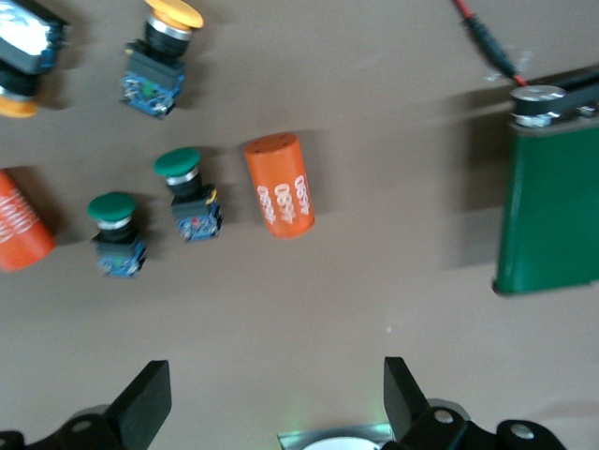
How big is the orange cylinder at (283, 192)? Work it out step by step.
Real span ≈ 8.8 cm
Opposite edges: (269, 135), (294, 236)
Apparent span = √((294 - 269)² + (236 - 135)²) = 104 px
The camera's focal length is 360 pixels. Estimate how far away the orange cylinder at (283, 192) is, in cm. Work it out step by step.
Distance = focal length · real span / apparent span = 360 · 8.8 / 104 = 30.5 cm
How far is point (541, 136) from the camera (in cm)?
24.7
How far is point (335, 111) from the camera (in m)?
0.302
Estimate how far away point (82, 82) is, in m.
0.286
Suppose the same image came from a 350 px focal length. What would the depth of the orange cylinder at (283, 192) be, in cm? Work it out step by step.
Distance = focal length · real span / apparent span = 350 · 8.8 / 104 = 29.6 cm
